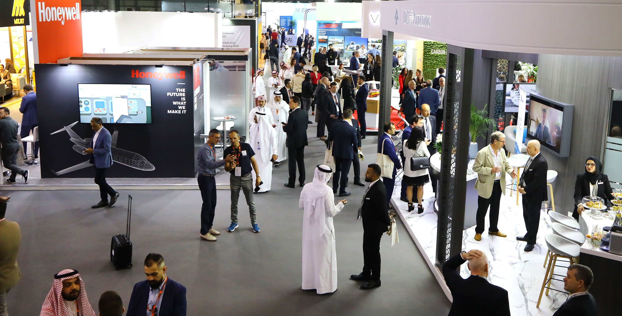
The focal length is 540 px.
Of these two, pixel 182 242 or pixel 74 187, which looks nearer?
pixel 182 242

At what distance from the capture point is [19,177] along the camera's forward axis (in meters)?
9.41

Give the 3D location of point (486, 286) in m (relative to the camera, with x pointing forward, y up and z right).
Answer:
(3.46, -0.82, 1.12)

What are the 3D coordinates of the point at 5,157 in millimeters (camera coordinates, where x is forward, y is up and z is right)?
(8758, 10, -4927)

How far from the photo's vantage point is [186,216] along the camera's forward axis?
780cm

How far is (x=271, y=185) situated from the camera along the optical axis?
941 cm

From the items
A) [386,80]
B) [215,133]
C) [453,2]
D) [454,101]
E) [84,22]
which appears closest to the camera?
[453,2]

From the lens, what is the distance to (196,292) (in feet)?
18.4

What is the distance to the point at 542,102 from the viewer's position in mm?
8102

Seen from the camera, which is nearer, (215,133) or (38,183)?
(215,133)

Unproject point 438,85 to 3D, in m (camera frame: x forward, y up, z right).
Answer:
(13.18, 1.77, 3.09)

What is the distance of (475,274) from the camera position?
139 inches

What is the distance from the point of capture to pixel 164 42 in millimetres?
16031

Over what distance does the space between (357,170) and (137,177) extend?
12.4ft

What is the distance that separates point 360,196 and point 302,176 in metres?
1.10

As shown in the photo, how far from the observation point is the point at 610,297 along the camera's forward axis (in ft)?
15.9

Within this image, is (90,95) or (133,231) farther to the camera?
(90,95)

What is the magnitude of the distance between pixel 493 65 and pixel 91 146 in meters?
7.37

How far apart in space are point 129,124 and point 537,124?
6.56 meters

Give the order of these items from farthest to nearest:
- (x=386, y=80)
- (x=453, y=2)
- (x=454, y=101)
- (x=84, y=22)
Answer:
(x=84, y=22) → (x=386, y=80) → (x=454, y=101) → (x=453, y=2)

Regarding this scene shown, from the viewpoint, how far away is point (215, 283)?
582 cm

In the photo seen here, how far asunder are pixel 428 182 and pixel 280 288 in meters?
3.92

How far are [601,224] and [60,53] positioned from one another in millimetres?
8673
